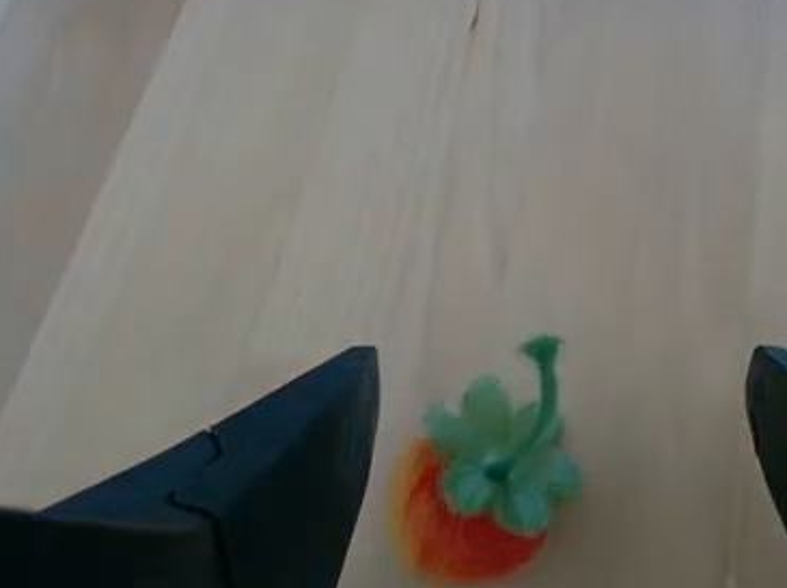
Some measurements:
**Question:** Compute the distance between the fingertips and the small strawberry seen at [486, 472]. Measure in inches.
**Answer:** 0.7 inches

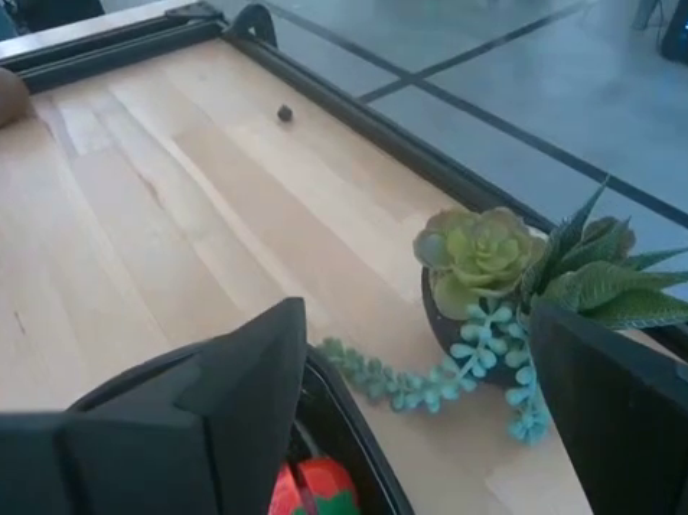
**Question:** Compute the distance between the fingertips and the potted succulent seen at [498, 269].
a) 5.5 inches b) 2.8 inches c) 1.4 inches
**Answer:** a)

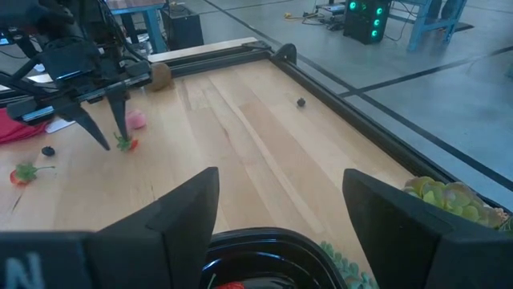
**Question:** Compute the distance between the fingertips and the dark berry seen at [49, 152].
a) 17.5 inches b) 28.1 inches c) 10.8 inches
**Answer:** a)

